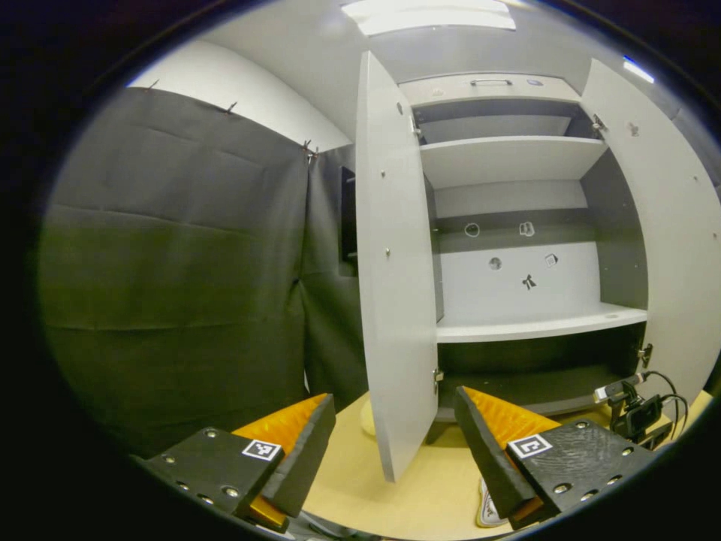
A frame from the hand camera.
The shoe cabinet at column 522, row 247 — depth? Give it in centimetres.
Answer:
Approximately 55.6 cm.
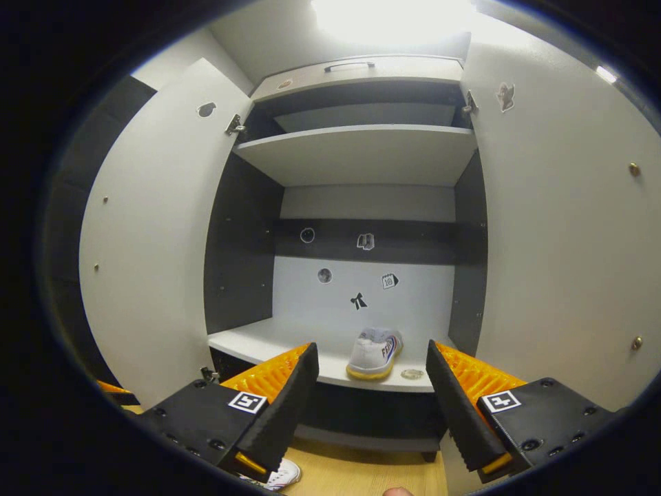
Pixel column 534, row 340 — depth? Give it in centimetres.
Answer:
Approximately 10.3 cm.
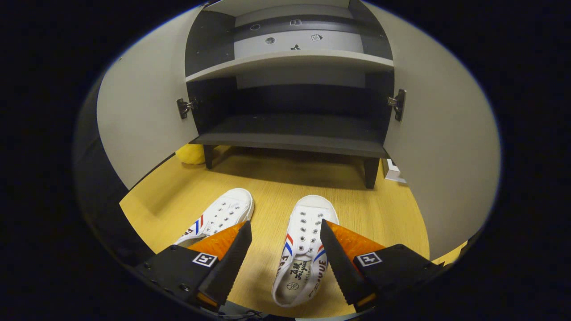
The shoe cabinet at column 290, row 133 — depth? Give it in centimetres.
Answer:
Approximately 30.1 cm.
